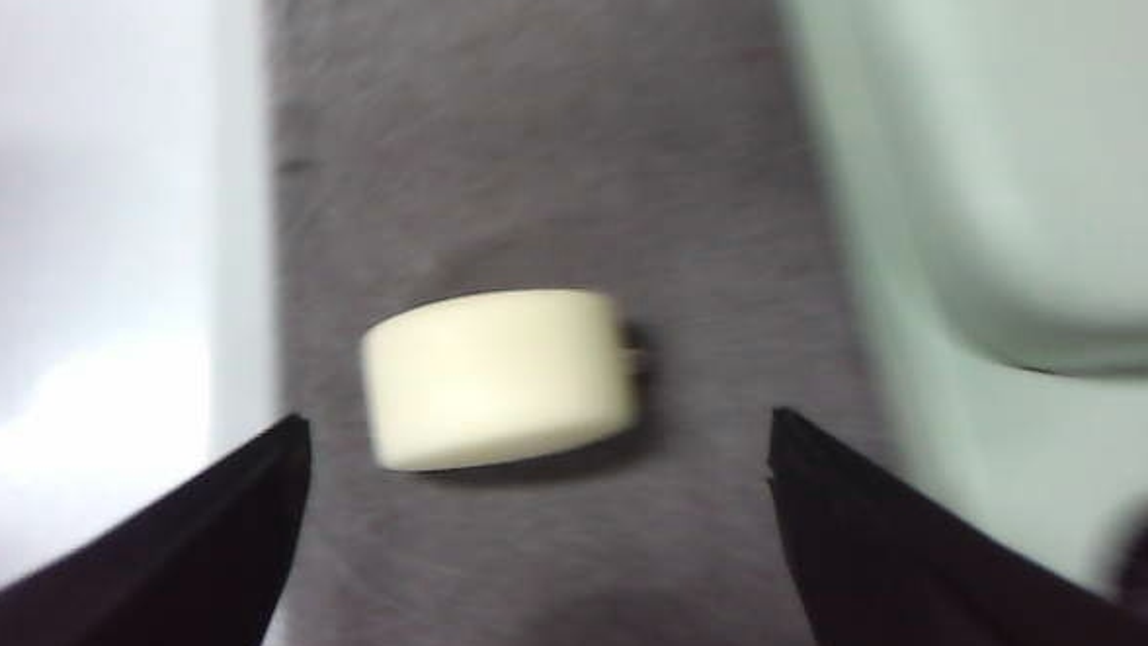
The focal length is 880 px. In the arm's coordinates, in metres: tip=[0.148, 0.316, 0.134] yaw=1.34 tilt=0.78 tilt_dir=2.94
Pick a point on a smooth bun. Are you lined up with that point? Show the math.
Smooth bun: at (500, 377)
Spot straight below the gripper: (549, 516)
Gap right in the image ≈ -0.011 m
Gap up in the image ≈ 0.024 m
Image right, in the arm's axes = (cos(yaw), sin(yaw)) = (cos(1.34), sin(1.34)) = (0.229, 0.973)
Image up, in the arm's axes = (-sin(yaw), cos(yaw)) = (-0.973, 0.229)
Move = gap right × image right + gap up × image up = -0.011 × (0.229, 0.973) + 0.024 × (-0.973, 0.229) = (-0.026, -0.005) m
Target = tip + move = (0.148, 0.316) + (-0.026, -0.005) = (0.122, 0.311) m
Distance to move = √((-0.026)² + (-0.005)²) = 0.026 m
Lined up (within 0.02 m)? 0.026 ≥ 0.02, so no
